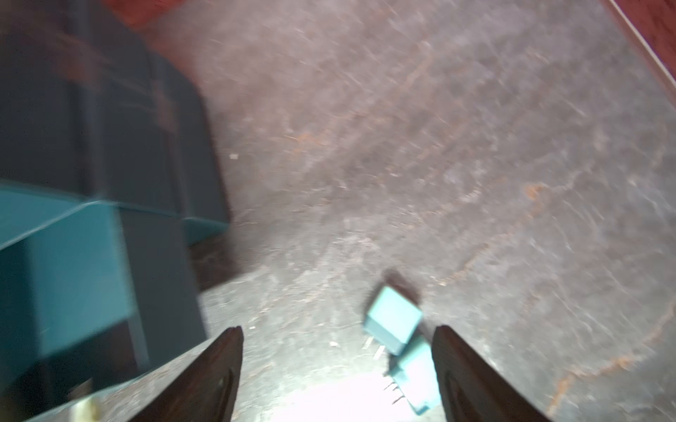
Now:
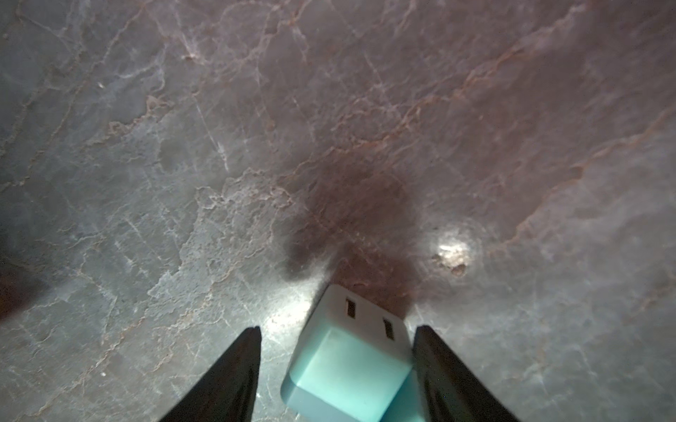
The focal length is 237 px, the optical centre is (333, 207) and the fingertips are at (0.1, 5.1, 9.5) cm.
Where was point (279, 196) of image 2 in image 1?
[367, 241]
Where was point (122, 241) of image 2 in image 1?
[291, 253]
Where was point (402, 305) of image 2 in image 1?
[417, 298]
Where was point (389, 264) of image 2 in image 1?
[412, 277]
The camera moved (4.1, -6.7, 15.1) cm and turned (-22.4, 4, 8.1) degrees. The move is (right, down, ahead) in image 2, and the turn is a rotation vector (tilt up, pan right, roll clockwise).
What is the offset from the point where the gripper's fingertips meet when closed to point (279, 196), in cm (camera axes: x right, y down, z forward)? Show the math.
Same point in image 1: (367, 241)
Lens distortion: small
Corrected for the turn = (367, 241) rotated by (22.4, -4, -8.1) degrees = (349, 143)
Parallax in x = 349 - 279 = 70 px
Pixels from centre = 349 - 333 = 16 px
Depth = (focal length · move right - pixels from centre · move ahead) / parallax = (237 · 4.1 - 16 · 15.1) / 70 = (971.7 - 241.6) / 70 = 730.1 / 70 = 10.4 cm
Right of the camera = (x - centre x) · depth / focal length = (279 - 333) · 10.4 / 237 = -2.4 cm
Down from the camera = (y - centre y) · depth / focal length = (196 - 207) · 10.4 / 237 = -0.5 cm
Offset = (right, down, depth) - fingertips = (-2.4, -0.5, 10.4) - (0.1, 5.1, 9.5) = (-2.5, -5.6, 0.9) cm
Between the fingers? no
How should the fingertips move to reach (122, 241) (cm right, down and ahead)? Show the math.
Same point in image 1: (291, 253)
Lens distortion: small
Corrected for the turn = (291, 253) rotated by (22.4, -4, -8.1) degrees = (274, 166)
Parallax in x = 274 - 122 = 152 px
Pixels from centre = 274 - 333 = -59 px
Depth = (focal length · move right - pixels from centre · move ahead) / parallax = (237 · 4.1 - (-59) · 15.1) / 152 = (971.7 - (-890.9)) / 152 = 1862.6 / 152 = 12.3 cm
Right of the camera = (x - centre x) · depth / focal length = (122 - 333) · 12.3 / 237 = -11.0 cm
Down from the camera = (y - centre y) · depth / focal length = (241 - 207) · 12.3 / 237 = 1.8 cm
Offset = (right, down, depth) - fingertips = (-11.0, 1.8, 12.3) - (0.1, 5.1, 9.5) = (-11.1, -3.3, 2.8) cm
Between the fingers? no
